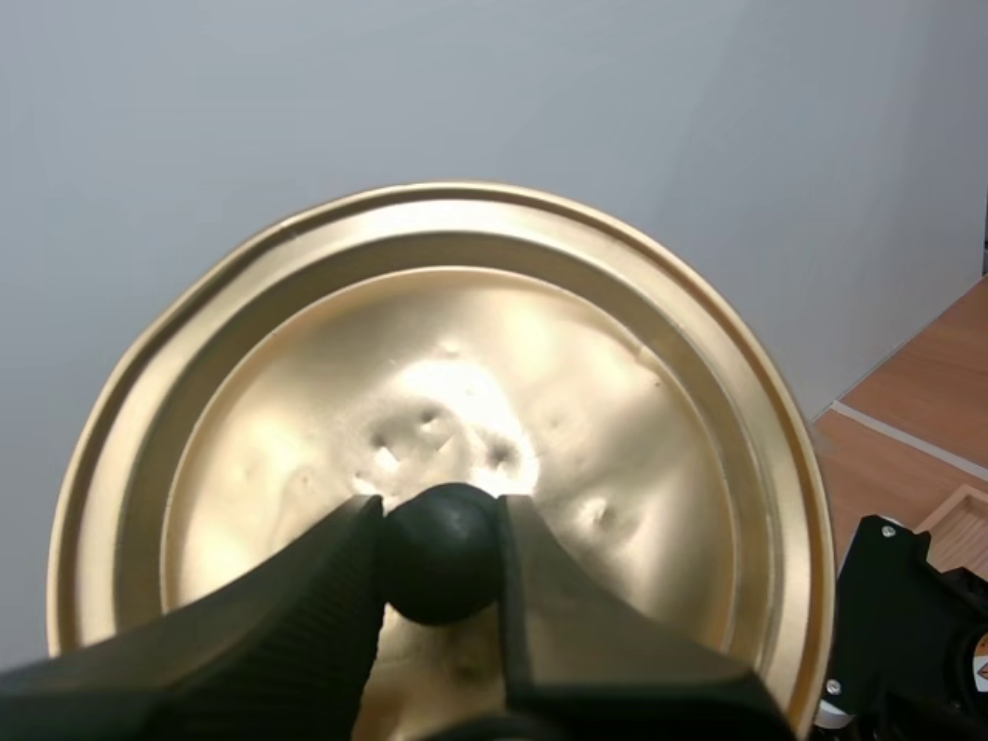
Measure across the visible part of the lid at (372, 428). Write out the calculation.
Physical size ~ 16.3 cm
Edge pixels: (99, 400), (818, 476)
Apparent size = sqrt((818 - 99)**2 + (476 - 400)**2) = 723 px
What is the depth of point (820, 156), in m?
0.487
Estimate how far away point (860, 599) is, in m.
0.322
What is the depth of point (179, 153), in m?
0.276
